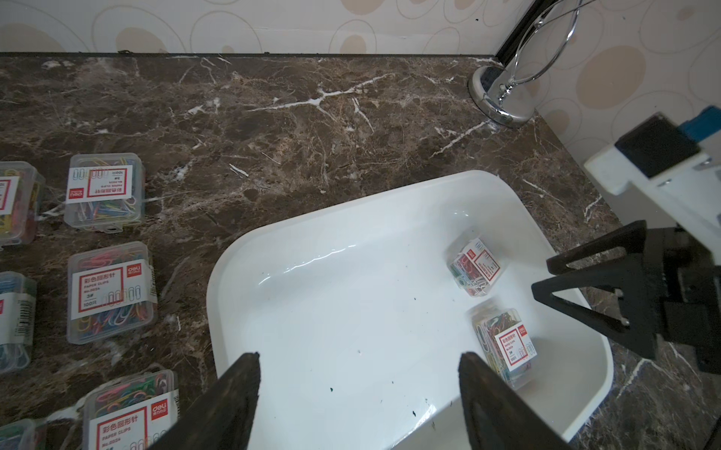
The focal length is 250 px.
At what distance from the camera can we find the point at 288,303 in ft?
0.84

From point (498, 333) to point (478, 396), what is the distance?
9.51 inches

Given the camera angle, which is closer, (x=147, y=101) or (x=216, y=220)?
(x=216, y=220)

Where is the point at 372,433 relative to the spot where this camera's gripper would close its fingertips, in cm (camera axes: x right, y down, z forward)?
(1.3, 13.1, 13.8)

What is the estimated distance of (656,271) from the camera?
6.36 inches

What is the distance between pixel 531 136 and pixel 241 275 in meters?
0.58

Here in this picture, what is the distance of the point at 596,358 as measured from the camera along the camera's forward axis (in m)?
0.26

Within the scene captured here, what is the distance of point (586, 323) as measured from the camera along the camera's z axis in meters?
0.20

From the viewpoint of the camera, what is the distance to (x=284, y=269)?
0.27m

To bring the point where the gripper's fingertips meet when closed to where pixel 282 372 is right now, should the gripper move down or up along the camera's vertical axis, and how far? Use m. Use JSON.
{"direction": "down", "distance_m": 0.077}

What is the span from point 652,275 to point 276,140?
0.37 meters

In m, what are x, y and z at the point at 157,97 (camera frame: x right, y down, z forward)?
(-0.250, -0.148, 0.316)

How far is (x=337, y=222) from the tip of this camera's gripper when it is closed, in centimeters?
16.9

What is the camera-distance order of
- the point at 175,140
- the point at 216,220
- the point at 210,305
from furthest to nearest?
the point at 175,140
the point at 216,220
the point at 210,305

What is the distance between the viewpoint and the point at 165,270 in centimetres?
24.3

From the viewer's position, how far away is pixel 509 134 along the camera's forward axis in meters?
0.49

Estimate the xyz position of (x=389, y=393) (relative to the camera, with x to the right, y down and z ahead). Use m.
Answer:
(0.032, 0.157, 0.250)

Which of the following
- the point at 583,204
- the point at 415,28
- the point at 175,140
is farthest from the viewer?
the point at 415,28

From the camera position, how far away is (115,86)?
30.5cm

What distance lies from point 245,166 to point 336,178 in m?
0.11

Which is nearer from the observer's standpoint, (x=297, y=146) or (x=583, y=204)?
(x=297, y=146)

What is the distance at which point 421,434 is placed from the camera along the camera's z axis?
0.24m

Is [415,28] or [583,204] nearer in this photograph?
[583,204]

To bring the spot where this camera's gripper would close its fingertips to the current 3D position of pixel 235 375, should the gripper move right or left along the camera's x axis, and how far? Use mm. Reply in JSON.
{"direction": "left", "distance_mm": 39}

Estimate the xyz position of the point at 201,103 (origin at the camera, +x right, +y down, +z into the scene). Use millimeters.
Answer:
(-204, -148, 330)

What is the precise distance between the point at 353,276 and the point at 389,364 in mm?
91

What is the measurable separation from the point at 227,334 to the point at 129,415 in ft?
0.29
